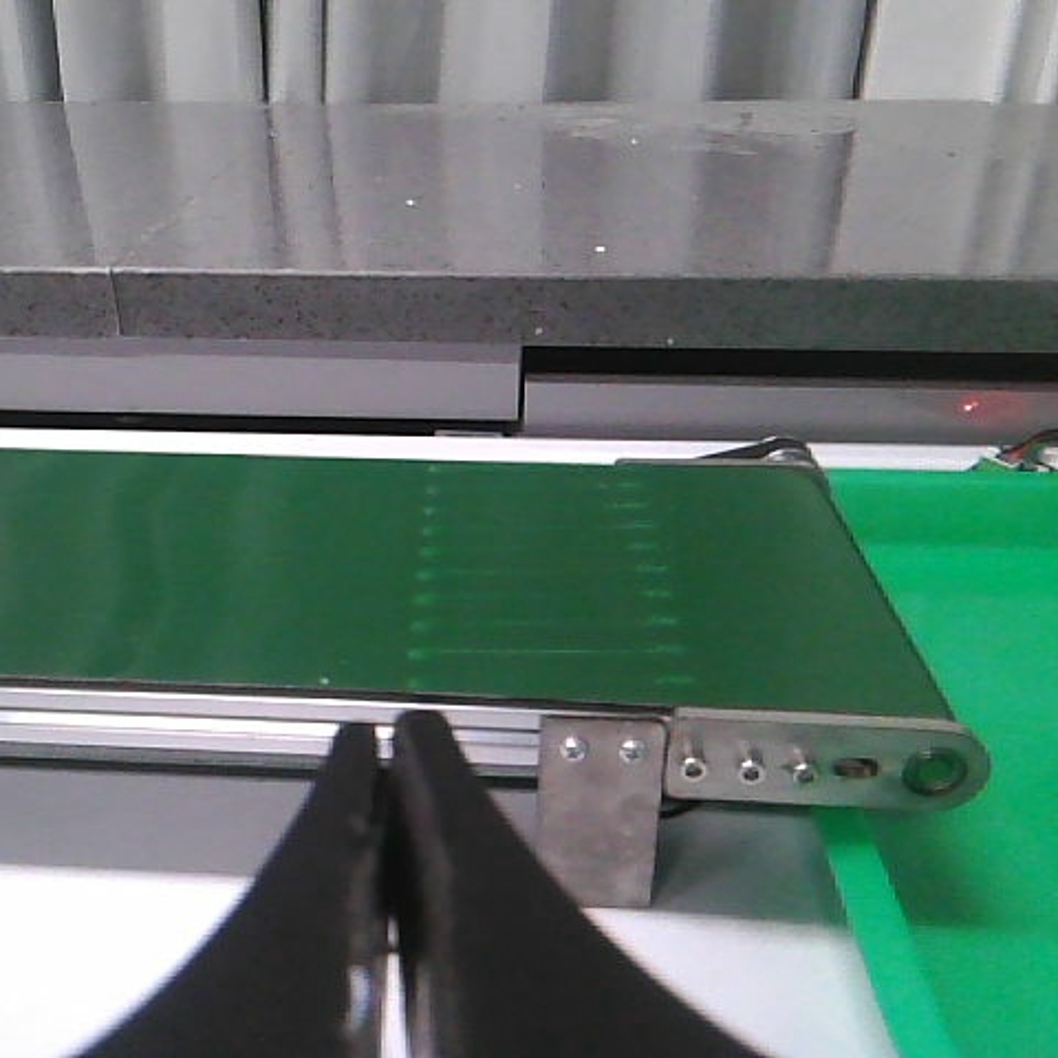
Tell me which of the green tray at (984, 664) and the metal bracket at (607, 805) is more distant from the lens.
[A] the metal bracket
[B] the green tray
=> [B] the green tray
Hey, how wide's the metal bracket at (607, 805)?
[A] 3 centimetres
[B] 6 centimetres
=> [A] 3 centimetres
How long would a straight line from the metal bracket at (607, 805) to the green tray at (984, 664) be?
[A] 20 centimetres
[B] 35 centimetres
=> [A] 20 centimetres
